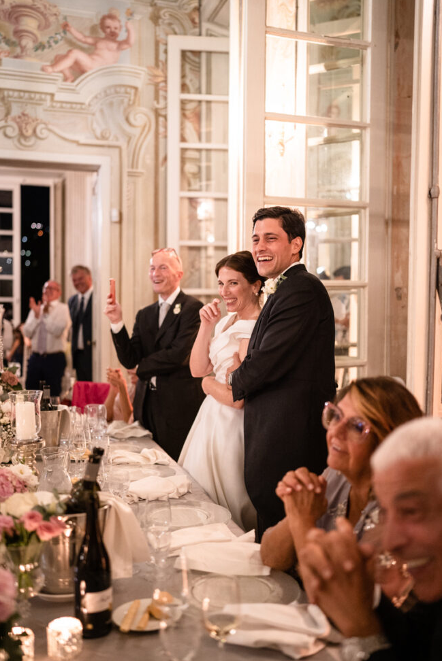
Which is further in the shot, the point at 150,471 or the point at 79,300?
the point at 79,300

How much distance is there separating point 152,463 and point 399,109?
2.55m

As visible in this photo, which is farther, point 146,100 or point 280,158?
point 146,100

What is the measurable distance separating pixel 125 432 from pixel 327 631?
2057 mm

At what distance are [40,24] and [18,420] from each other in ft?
14.1

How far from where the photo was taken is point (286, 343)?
2.39m

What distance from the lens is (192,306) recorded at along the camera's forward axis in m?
3.93

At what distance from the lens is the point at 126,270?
5.52 m

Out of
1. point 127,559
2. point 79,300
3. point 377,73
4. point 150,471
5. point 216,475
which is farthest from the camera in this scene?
point 79,300

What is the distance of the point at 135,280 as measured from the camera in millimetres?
5547

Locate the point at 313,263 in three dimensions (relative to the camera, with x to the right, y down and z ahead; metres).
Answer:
(0.51, -0.37, 3.47)

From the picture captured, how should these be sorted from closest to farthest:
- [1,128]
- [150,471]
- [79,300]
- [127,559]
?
[127,559], [150,471], [1,128], [79,300]

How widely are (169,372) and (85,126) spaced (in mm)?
2703

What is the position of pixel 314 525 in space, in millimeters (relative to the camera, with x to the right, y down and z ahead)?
(214, 447, 1449)

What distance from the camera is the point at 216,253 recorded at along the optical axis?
5.37m

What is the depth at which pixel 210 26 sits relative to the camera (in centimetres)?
543

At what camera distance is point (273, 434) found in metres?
2.44

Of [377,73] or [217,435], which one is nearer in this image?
[217,435]

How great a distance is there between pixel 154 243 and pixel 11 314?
11.2 ft

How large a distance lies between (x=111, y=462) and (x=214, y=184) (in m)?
3.53

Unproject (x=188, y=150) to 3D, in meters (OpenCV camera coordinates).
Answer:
(-0.28, -1.53, 5.39)

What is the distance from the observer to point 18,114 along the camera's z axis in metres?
5.24

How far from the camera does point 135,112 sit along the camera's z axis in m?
5.44
